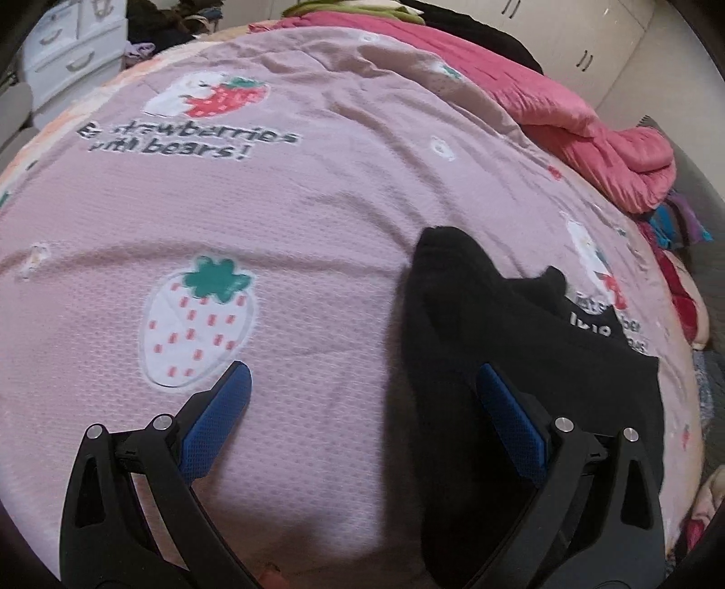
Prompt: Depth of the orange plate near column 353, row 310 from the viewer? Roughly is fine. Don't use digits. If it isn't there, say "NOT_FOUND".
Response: NOT_FOUND

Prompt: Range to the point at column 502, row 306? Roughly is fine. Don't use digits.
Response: sixteen centimetres

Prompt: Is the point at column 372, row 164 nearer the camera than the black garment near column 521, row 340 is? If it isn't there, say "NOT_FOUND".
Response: nope

